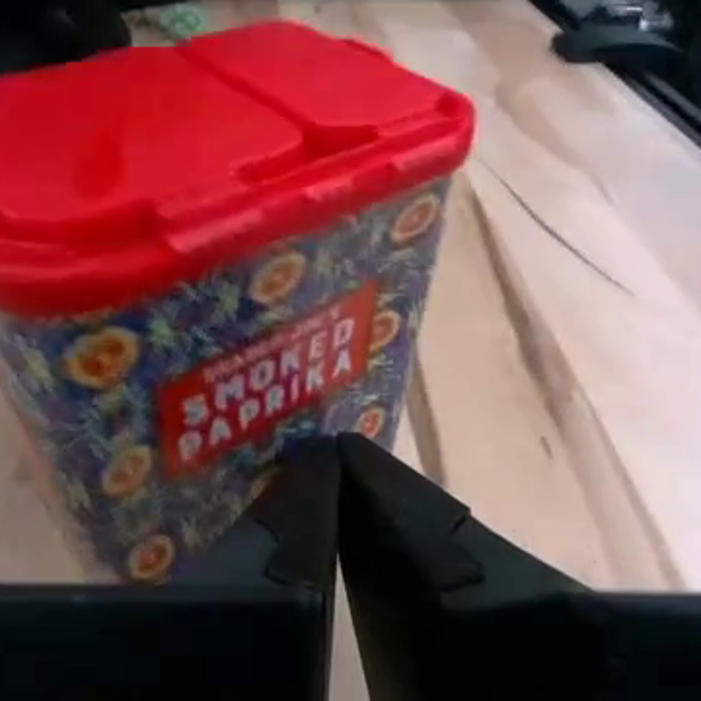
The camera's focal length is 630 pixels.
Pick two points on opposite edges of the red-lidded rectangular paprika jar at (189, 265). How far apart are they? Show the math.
True span: about 6.6 cm
Endpoints: (1, 359), (474, 125)
Span in the image = sqrt((474 - 1)^2 + (359 - 125)^2) = 528 px
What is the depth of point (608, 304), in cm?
19.0
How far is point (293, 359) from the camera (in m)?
0.09
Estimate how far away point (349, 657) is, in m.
0.11
